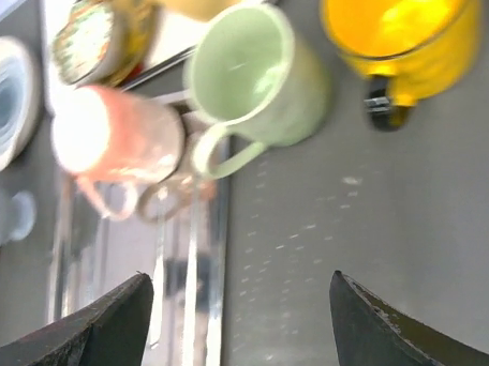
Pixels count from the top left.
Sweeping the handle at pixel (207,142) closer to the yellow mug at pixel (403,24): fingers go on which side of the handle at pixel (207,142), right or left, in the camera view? Left.
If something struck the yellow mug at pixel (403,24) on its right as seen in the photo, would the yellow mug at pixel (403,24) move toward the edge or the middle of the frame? The middle.
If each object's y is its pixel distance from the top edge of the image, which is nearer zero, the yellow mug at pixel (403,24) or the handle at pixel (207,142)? The yellow mug.
